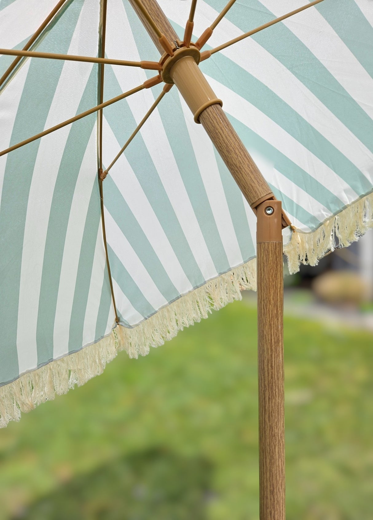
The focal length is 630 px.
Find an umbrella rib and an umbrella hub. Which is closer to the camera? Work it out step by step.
Umbrella rib: pixel (137, 128), depth ≈ 102.3 cm
Umbrella hub: pixel (190, 80), depth ≈ 78.1 cm
Comparison: 78.1 < 102.3
Closer to the camera: umbrella hub
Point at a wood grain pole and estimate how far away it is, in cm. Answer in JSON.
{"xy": [269, 361], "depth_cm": 73.9}
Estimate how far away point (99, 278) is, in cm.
117.1
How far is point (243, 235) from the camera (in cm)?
117.8
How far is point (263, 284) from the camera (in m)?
0.746
